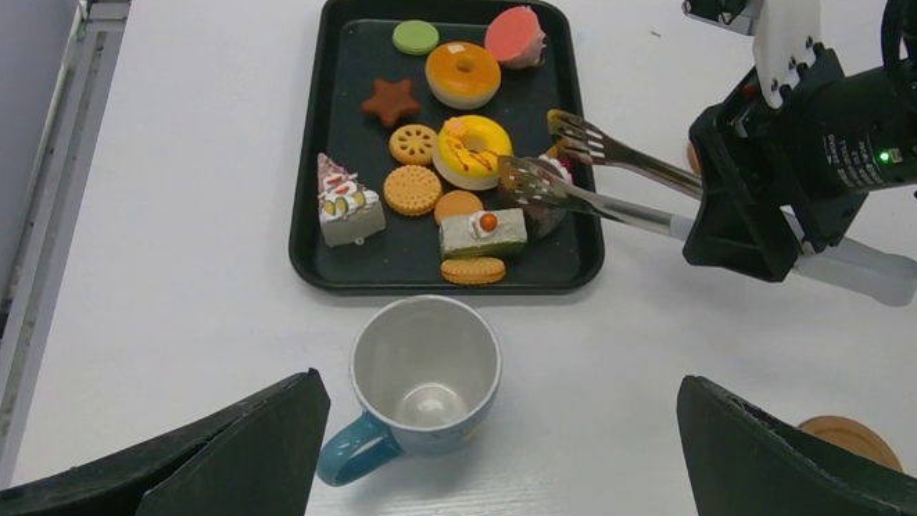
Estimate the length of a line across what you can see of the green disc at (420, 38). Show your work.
True size ≈ 4.4 cm
Opposite edges: (393, 38), (439, 38)
Size in pixels = 439 - 393 = 46 px
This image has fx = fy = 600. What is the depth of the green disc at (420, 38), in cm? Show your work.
Depth = focal length · true size / size in pixels = 600 · 4.4 / 46 = 57.4 cm
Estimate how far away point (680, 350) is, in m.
0.465
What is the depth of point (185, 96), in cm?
52.6
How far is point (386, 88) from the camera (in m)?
0.535
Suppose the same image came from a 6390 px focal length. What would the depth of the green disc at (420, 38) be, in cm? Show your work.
Depth = focal length · true size / size in pixels = 6390 · 4.4 / 46 = 611.2 cm
